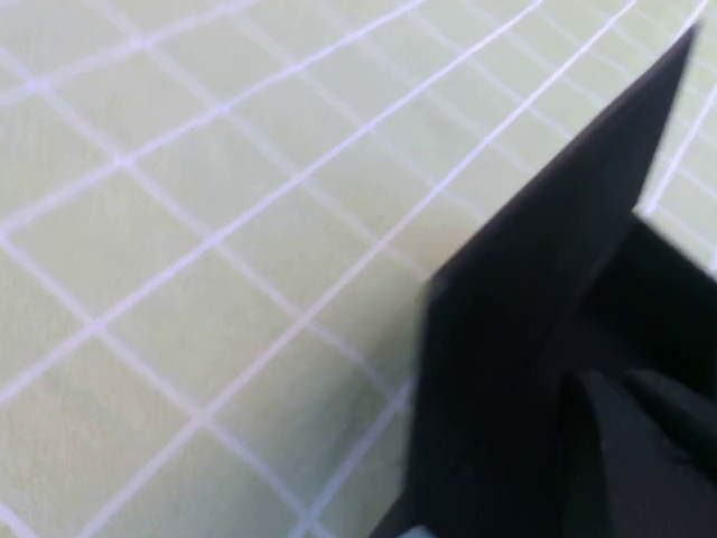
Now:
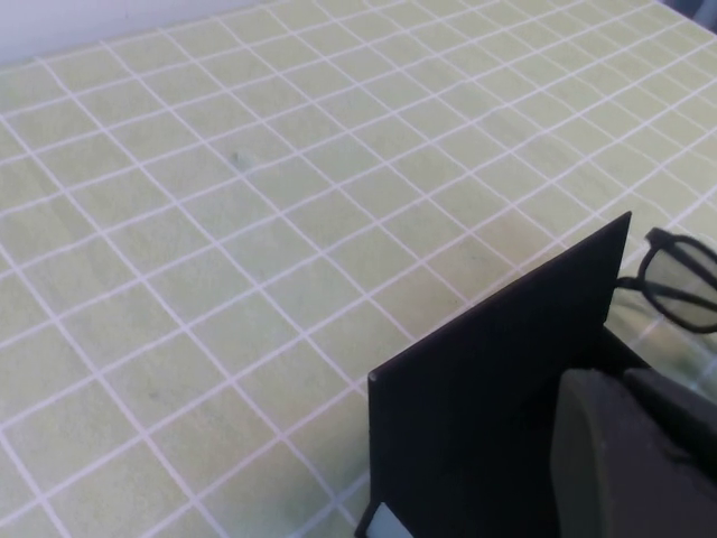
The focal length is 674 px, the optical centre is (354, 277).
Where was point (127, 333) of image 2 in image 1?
out of view
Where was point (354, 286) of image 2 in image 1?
[276, 165]
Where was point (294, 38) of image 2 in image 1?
out of view
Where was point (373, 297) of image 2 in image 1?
[307, 182]
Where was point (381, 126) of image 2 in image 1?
out of view
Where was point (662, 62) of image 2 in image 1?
out of view
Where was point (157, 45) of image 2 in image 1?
out of view
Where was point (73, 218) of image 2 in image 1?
out of view
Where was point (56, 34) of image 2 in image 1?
out of view
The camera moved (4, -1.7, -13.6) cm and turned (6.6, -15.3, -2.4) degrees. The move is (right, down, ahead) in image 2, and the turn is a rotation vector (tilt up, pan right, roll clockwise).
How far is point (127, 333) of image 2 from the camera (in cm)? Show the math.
In image 1: out of view, so can't triangulate
Depth ≈ 34.9 cm
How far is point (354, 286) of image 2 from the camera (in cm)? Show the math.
In image 1: (276, 165)
Lens distortion: small
With the camera's turn undone = (276, 165) rotated by (-6.6, 15.3, 2.4) degrees = (460, 244)
Disparity in x = 460 − 354 = 106 px
Pixels from centre = 460 − 354 = 106 px
Depth = (focal length × move right − pixels from centre × move ahead) ÷ disparity = (674 × 4 − 106 × (-13.6)) ÷ 106 = (2696 − (-1441.6)) ÷ 106 = 4137.6 ÷ 106 = 39.0 cm
